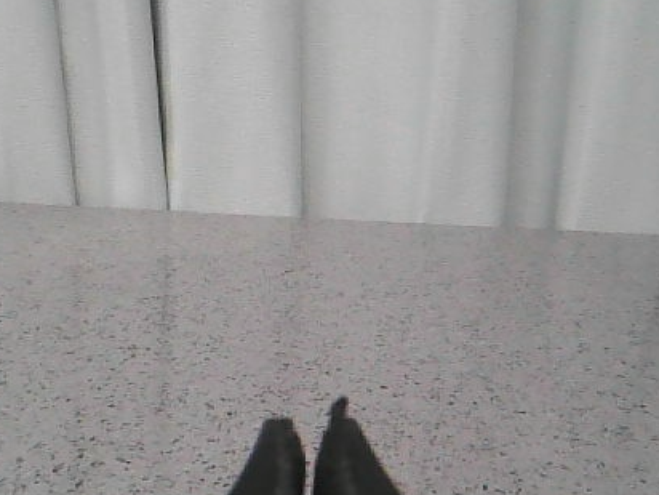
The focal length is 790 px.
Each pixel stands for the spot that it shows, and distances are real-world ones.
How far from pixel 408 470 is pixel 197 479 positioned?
0.08m

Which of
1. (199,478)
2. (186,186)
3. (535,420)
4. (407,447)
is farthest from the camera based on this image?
(186,186)

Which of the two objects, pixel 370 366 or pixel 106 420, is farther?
pixel 370 366

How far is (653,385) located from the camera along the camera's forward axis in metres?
0.38

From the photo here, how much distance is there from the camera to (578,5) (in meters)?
0.58

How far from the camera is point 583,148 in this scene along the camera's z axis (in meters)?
0.60

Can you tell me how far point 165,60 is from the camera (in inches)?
23.32

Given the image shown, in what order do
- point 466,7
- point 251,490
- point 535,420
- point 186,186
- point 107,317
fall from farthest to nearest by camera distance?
point 186,186, point 466,7, point 107,317, point 535,420, point 251,490

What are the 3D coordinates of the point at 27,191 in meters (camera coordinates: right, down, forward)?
(-0.239, -0.044, 0.624)

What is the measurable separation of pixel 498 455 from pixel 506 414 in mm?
33

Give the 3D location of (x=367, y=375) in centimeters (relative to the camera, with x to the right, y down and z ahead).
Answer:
(1.8, 6.0, 37.1)

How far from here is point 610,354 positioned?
0.41 metres

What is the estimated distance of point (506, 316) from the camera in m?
0.45

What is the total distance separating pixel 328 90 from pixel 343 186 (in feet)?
0.25

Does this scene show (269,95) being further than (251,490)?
Yes

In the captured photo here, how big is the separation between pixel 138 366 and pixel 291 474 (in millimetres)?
294

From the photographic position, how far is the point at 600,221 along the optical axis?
620mm

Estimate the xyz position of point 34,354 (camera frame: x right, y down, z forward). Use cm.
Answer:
(-14.3, 5.2, 38.1)

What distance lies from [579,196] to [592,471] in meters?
0.35

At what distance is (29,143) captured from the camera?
61.1 cm

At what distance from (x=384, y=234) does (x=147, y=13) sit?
0.24 metres

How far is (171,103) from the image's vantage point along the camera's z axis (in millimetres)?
599

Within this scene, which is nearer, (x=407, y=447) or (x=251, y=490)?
(x=251, y=490)
